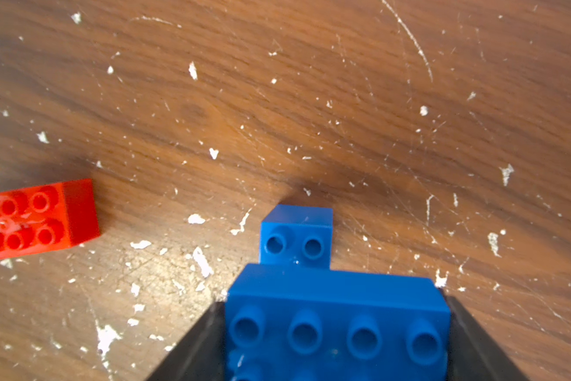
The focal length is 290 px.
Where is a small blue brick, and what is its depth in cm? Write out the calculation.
Pixel: (298, 235)
Opposite edges: (260, 234), (331, 239)
Size in the image = √((331 - 260)² + (239 - 234)²) = 71 px
Real size ≈ 3.1 cm
Distance = focal length · real size / size in the image = 290 · 3.1 / 71 = 12.7 cm
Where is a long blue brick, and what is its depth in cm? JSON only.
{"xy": [337, 340], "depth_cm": 7.7}
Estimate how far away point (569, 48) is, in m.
0.16
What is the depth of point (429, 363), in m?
0.07
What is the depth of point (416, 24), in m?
0.16
